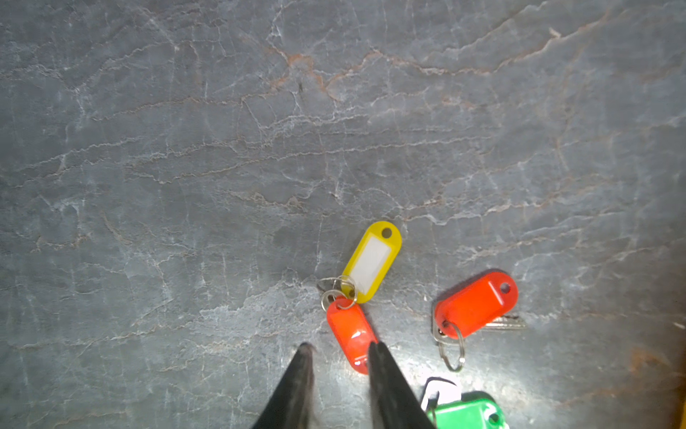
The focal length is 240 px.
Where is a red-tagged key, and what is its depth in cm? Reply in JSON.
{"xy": [487, 298], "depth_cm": 13.8}
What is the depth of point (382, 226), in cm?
14.3
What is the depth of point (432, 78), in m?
0.142
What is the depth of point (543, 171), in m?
0.137
